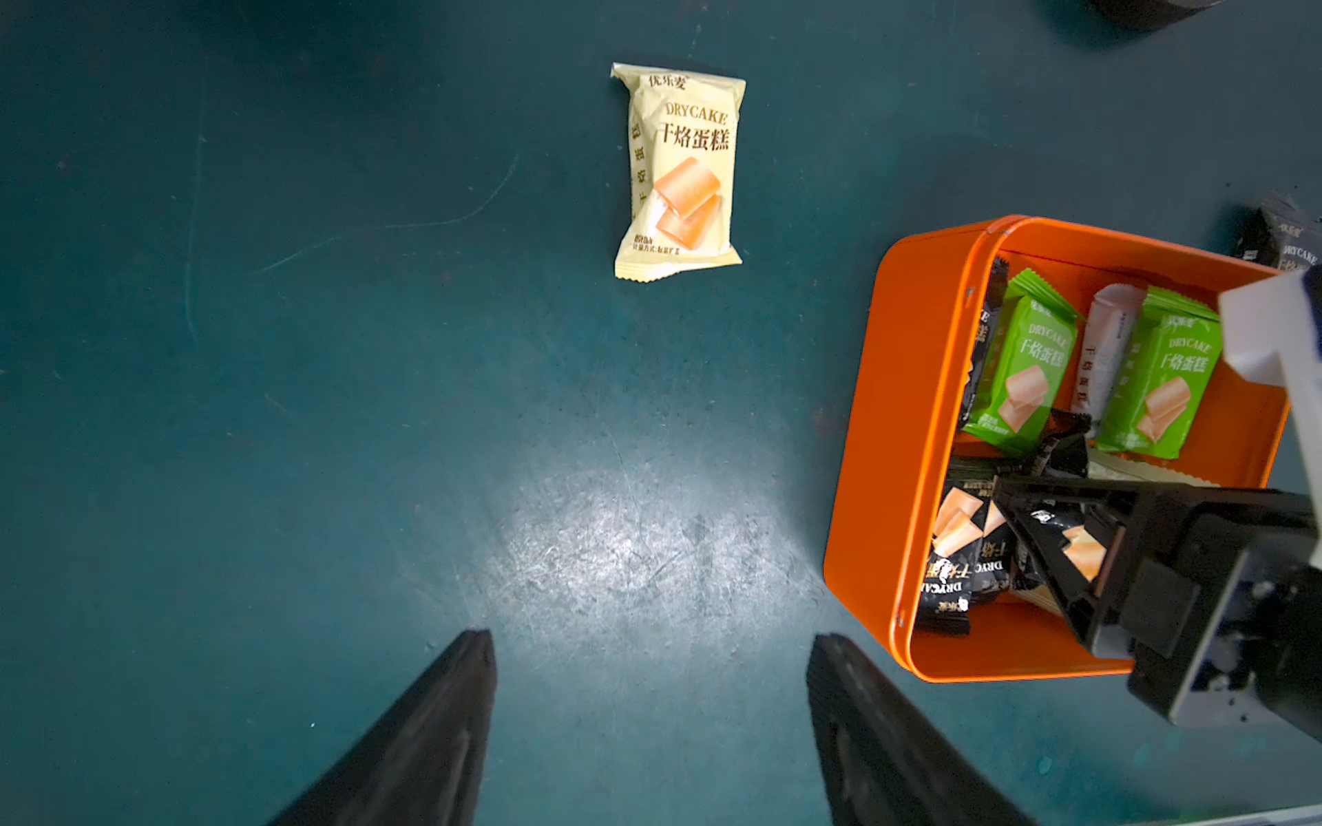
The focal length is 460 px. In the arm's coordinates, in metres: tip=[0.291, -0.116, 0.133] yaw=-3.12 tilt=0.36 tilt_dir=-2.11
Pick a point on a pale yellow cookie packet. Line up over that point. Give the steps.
Pale yellow cookie packet: at (682, 104)
Going straight down, the gripper lands at: (602, 474)
Error right in the image: about 0.032 m
Error up in the image: about 0.142 m
Image right, in the arm's axes = (cos(yaw), sin(yaw)) = (cos(-3.12), sin(-3.12)) = (-1.000, -0.022)
Image up, in the arm's axes = (-sin(yaw), cos(yaw)) = (0.022, -1.000)
Move = error right * image right + error up * image up = 0.032 * (-1.000, -0.022) + 0.142 * (0.022, -1.000) = (-0.029, -0.143) m
Target = tip + move = (0.291, -0.116) + (-0.029, -0.143) = (0.262, -0.259) m
Distance to move = sqrt((-0.029)^2 + (-0.143)^2) = 0.146 m
Already lined up (within 0.02 m)? 0.146 >= 0.02, so no
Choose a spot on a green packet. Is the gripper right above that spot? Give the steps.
Green packet: at (1172, 354)
Going straight down, the gripper lands at: (602, 474)
Error right in the image: about 0.274 m
Error up in the image: about 0.050 m
Image right, in the arm's axes = (cos(yaw), sin(yaw)) = (cos(-3.12), sin(-3.12)) = (-1.000, -0.022)
Image up, in the arm's axes = (-sin(yaw), cos(yaw)) = (0.022, -1.000)
Move = error right * image right + error up * image up = 0.274 * (-1.000, -0.022) + 0.050 * (0.022, -1.000) = (-0.273, -0.056) m
Target = tip + move = (0.291, -0.116) + (-0.273, -0.056) = (0.018, -0.172) m
Distance to move = sqrt((-0.273)^2 + (-0.056)^2) = 0.279 m
Lined up (within 0.02 m)? 0.279 >= 0.02, so no
